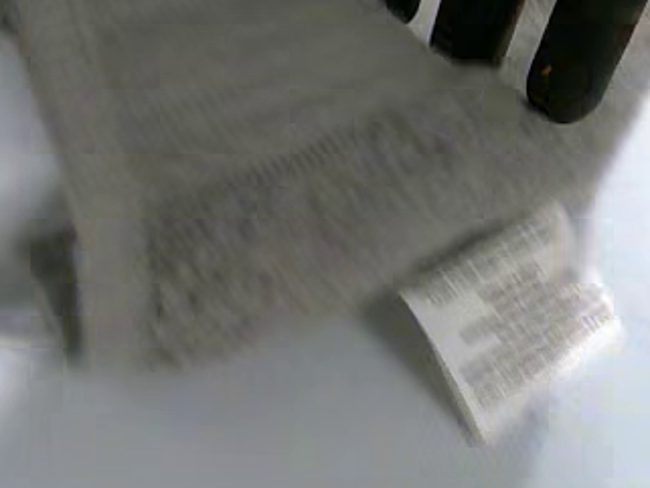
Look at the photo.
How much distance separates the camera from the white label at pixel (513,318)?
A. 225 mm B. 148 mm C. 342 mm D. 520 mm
B. 148 mm
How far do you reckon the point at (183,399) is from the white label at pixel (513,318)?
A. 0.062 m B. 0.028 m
A. 0.062 m
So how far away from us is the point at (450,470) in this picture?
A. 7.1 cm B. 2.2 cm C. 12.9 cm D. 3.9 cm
C. 12.9 cm
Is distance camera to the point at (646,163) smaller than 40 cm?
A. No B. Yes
B. Yes
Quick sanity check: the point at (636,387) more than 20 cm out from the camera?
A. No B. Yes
A. No
